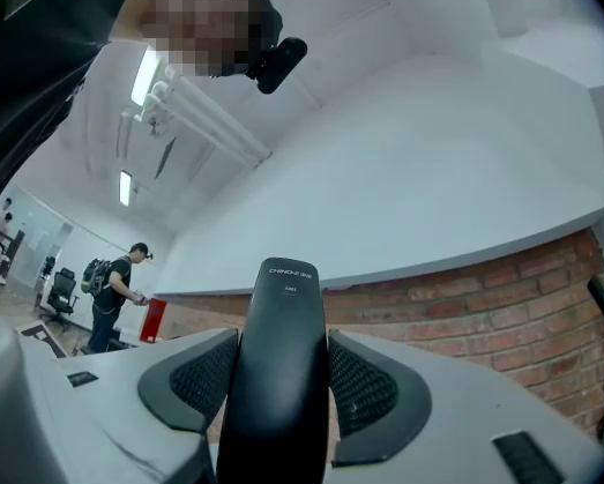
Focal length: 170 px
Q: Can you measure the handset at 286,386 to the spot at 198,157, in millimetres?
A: 2837
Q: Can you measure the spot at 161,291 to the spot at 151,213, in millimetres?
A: 2067
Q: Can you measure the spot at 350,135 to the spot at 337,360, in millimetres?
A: 1086
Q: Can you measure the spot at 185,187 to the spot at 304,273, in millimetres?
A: 3376
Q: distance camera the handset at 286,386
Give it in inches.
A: 3.0
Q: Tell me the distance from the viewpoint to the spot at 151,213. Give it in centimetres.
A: 334.5
